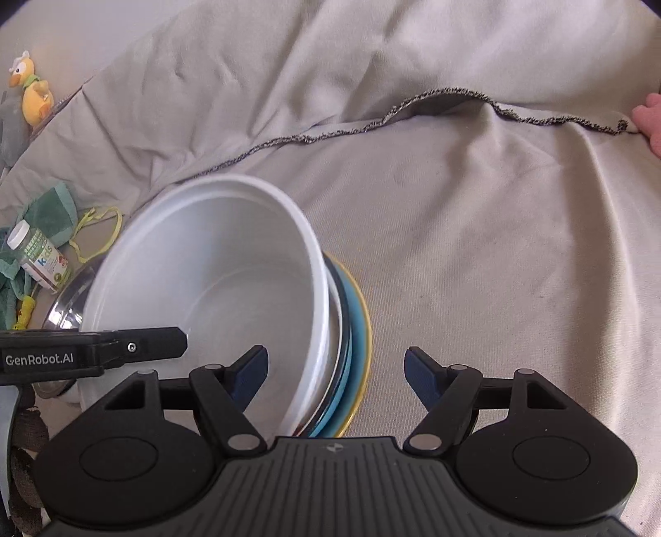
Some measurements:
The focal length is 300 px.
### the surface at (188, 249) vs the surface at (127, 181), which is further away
the surface at (127, 181)

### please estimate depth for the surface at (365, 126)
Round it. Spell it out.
fifteen inches

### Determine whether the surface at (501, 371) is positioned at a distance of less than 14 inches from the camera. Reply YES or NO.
YES

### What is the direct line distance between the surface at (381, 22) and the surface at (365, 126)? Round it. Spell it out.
six inches

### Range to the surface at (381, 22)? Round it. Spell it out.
twelve inches

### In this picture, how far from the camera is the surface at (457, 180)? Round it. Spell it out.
eleven inches

